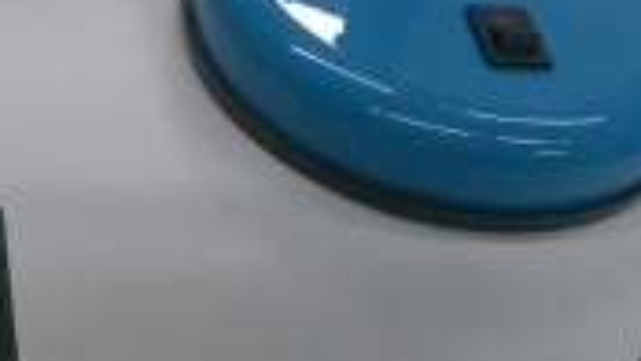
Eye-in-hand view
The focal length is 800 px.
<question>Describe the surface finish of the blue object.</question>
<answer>It is smooth and glossy, with bright white reflections.</answer>
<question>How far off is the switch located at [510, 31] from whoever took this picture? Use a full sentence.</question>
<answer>The photo places the switch located at [510, 31] at a depth of 19.1 cm.</answer>
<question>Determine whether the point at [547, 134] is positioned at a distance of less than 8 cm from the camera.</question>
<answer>No.</answer>
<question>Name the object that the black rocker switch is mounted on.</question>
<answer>a glossy blue rounded base</answer>
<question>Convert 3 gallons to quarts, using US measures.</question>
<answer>12 quarts</answer>
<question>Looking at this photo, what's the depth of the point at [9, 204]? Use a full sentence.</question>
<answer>From the viewpoint of this photo, the point at [9, 204] is 16.3 cm away.</answer>
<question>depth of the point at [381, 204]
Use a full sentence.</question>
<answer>Relative to the camera, the point at [381, 204] sits at a depth of 18.1 cm.</answer>
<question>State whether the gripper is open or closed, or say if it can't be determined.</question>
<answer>can't be determined from this photo</answer>
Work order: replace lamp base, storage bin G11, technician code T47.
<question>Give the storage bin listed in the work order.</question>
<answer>The storage bin listed is G11.</answer>
